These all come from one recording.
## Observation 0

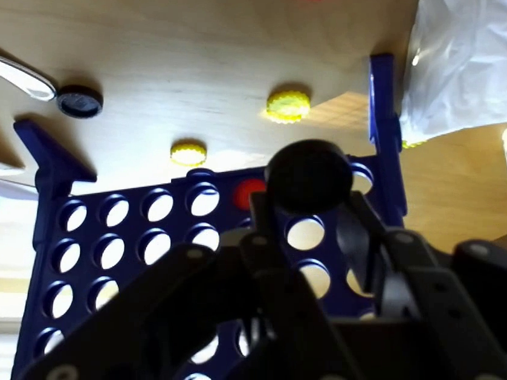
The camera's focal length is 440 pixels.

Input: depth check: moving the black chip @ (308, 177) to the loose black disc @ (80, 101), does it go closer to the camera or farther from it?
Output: Farther
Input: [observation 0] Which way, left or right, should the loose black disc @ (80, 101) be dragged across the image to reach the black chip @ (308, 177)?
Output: Right
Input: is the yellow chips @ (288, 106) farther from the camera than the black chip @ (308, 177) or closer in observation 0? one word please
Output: Farther
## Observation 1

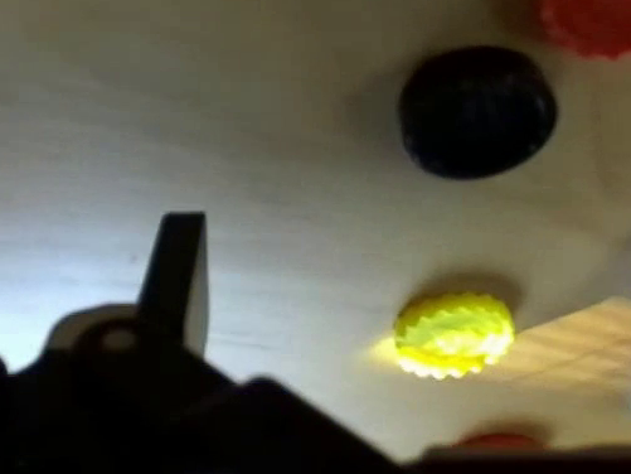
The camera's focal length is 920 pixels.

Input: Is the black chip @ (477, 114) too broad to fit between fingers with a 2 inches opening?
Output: No
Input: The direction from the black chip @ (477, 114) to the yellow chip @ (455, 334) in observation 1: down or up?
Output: Down
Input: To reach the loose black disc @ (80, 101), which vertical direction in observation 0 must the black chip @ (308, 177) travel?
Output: Up
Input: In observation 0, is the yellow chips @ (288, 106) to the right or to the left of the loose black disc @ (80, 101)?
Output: Right
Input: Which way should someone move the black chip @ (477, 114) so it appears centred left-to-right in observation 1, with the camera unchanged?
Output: Left
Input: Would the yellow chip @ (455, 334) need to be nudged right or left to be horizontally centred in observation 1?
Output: Left
